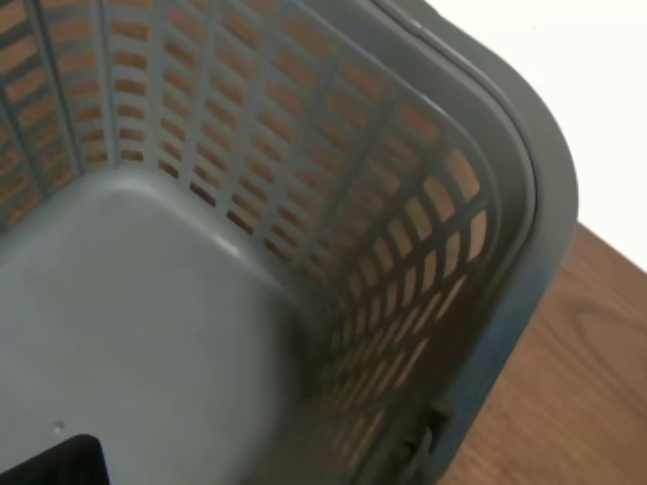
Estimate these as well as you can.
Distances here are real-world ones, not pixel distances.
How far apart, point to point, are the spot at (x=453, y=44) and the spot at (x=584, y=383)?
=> 395 mm
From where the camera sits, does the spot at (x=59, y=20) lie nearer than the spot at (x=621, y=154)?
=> yes
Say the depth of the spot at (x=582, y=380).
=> 525 mm
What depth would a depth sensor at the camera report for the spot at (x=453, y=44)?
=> 262 mm
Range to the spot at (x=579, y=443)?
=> 494 mm
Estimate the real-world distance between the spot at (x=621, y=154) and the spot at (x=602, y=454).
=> 284 mm
